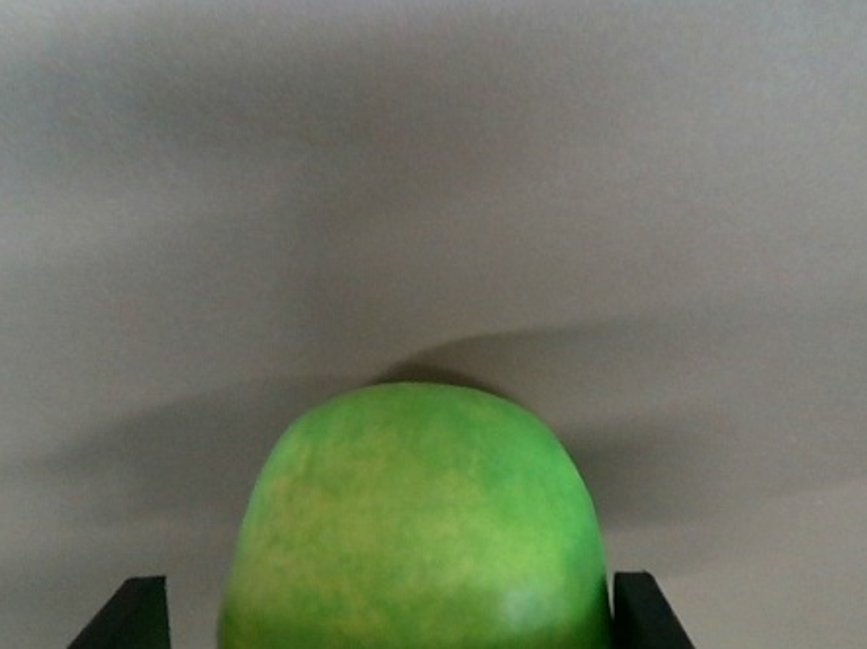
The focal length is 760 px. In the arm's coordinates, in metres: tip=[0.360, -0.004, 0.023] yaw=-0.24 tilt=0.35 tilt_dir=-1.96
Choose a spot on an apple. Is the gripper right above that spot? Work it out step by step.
Apple: at (417, 612)
Going straight down, the gripper lands at: (391, 589)
Offset right in the image ≈ 0.009 m
Offset up in the image ≈ 0.028 m, ignoring height (the point only appears below the landing spot because of the viewpoint)
Image right, in the arm's axes = (cos(yaw), sin(yaw)) = (cos(-0.24), sin(-0.24)) = (0.971, -0.238)
Image up, in the arm's axes = (-sin(yaw), cos(yaw)) = (0.238, 0.971)
Move = offset right × image right + offset up × image up = 0.009 × (0.971, -0.238) + 0.028 × (0.238, 0.971) = (0.015, 0.025) m
Target = tip + move = (0.360, -0.004) + (0.015, 0.025) = (0.375, 0.021) m
Length of the move = √(0.015² + 0.025²) = 0.029 m
Lined up (within 0.02 m)? 0.029 ≥ 0.02, so no
